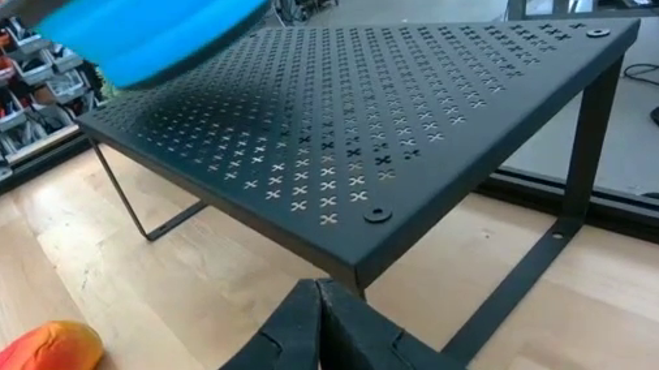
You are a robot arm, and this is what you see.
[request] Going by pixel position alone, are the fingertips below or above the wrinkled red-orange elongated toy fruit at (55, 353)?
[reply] above
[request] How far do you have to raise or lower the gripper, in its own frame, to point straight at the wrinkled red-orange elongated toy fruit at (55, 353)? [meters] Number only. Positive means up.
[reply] -0.116
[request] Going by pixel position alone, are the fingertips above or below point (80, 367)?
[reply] above
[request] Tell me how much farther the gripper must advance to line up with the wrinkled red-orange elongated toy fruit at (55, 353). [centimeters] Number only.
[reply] 12.5
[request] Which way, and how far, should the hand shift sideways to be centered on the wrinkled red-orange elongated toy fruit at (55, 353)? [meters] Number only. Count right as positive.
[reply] -0.151
